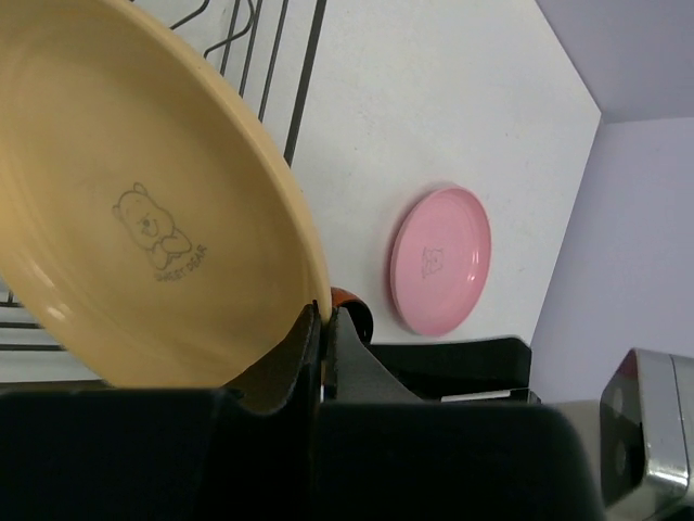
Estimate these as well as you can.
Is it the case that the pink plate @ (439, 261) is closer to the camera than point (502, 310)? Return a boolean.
True
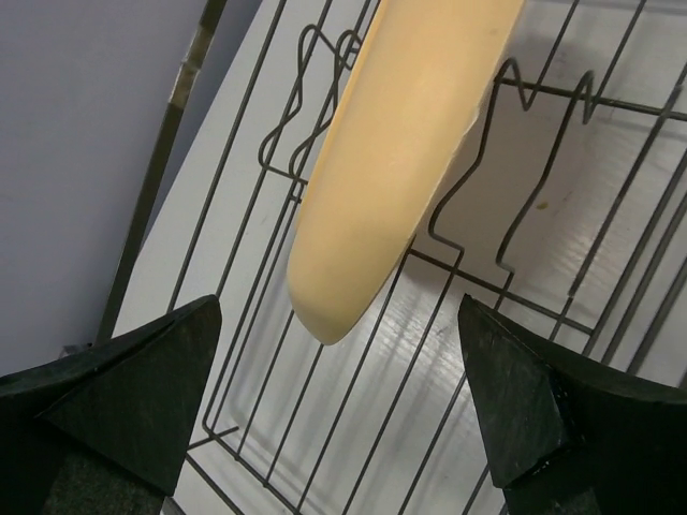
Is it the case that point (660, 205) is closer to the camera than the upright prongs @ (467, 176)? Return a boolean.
True
